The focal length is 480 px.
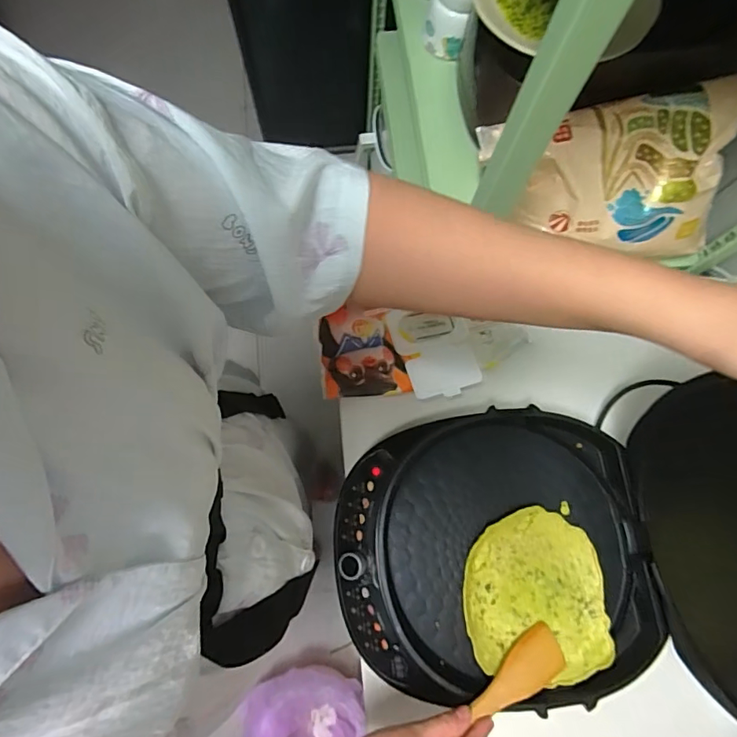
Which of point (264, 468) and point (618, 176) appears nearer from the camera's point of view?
point (264, 468)

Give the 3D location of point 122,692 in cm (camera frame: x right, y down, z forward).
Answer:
(-10.7, 14.0, 20.9)

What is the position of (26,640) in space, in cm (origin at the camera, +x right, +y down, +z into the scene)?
(-11.7, 9.3, 16.5)

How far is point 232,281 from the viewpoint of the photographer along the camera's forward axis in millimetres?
288

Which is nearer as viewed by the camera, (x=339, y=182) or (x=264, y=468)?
(x=339, y=182)

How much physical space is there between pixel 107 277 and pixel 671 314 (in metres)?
0.278

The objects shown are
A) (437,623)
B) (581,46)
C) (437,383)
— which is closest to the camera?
(581,46)

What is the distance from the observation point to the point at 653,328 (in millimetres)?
259

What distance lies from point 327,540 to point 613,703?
0.834 meters

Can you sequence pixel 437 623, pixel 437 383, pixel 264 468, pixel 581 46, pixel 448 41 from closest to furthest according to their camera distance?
1. pixel 581 46
2. pixel 264 468
3. pixel 437 623
4. pixel 437 383
5. pixel 448 41

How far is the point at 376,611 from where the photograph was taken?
0.504 meters

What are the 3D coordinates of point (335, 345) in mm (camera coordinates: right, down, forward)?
(-42, -30, 593)

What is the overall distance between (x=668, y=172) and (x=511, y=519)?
44.6 centimetres

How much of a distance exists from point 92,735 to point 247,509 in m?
0.169

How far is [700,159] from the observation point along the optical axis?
55.7 cm

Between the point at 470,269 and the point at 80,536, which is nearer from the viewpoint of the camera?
the point at 80,536

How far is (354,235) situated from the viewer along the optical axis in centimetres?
29.7

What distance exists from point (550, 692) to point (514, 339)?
1.251ft

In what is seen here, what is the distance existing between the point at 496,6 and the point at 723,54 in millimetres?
268

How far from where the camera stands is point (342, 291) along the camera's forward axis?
31.7 cm

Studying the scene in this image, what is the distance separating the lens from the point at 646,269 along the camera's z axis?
26.1 cm

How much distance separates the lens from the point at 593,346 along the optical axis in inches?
24.60

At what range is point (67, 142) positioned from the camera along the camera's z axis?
18.6 centimetres
